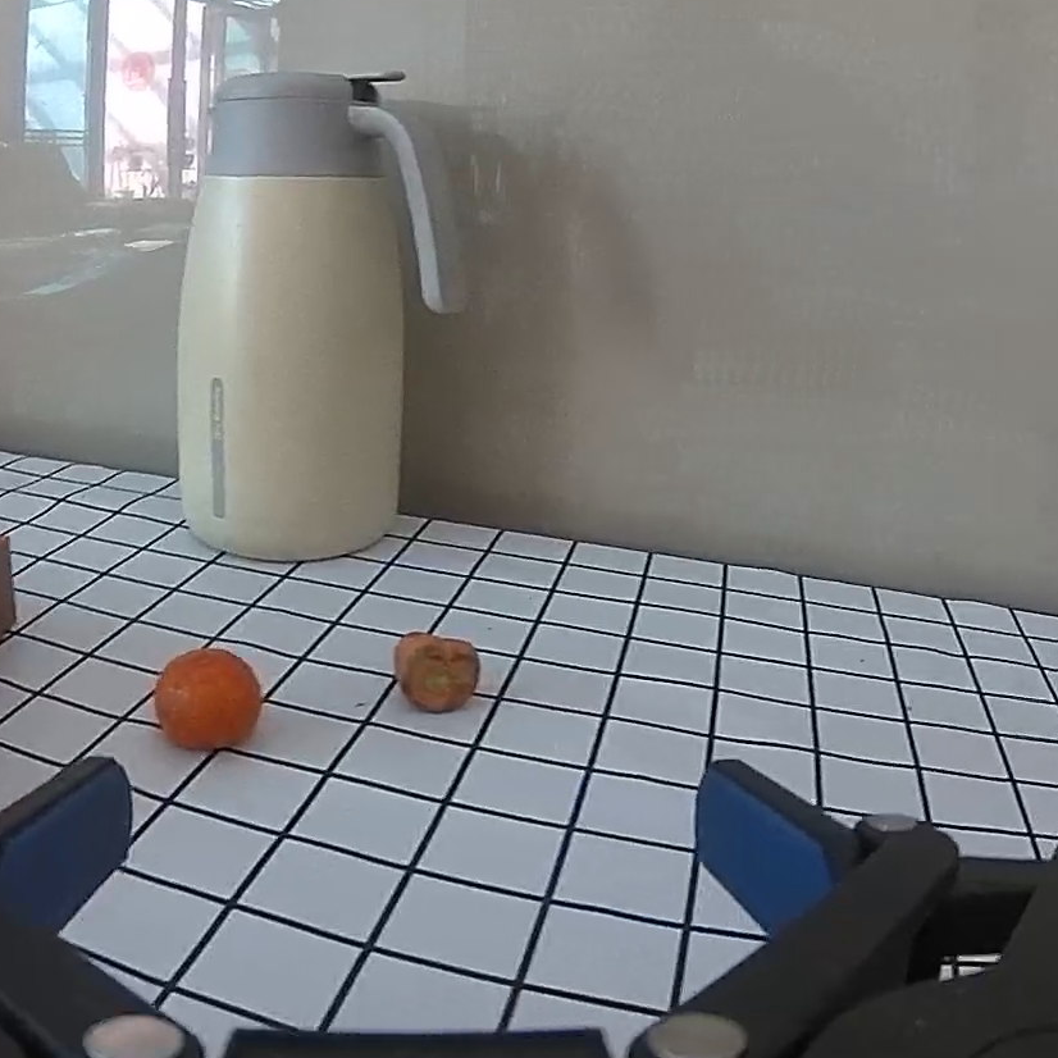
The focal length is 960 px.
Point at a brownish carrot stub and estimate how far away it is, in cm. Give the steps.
Location: (438, 670)
Endpoints: (393, 667), (478, 681)
Apparent size = sqrt((478 - 393)^2 + (681 - 667)^2) = 86 px
Actual size: about 3.6 cm
Depth = focal length * actual size / apparent size = 960 * 3.6 / 86 = 40.2 cm
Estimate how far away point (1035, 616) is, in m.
0.504
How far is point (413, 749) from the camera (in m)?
0.379
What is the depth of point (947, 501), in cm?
53.5
